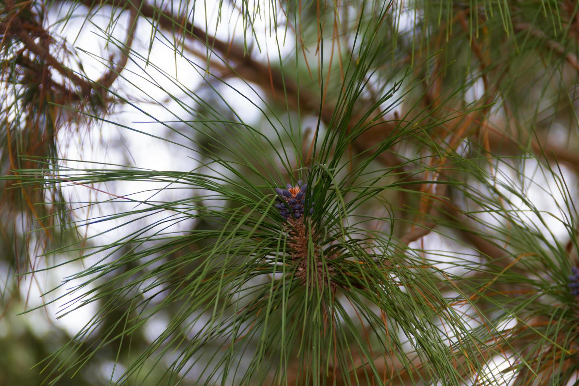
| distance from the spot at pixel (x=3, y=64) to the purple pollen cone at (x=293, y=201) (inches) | 17.7 |
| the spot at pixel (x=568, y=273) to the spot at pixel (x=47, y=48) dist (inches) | 29.2 |
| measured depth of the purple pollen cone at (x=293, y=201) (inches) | 30.7 |
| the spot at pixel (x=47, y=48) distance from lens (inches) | 39.7 |
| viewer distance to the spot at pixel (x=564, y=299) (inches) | 37.0 |
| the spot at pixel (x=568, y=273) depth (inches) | 38.1 |
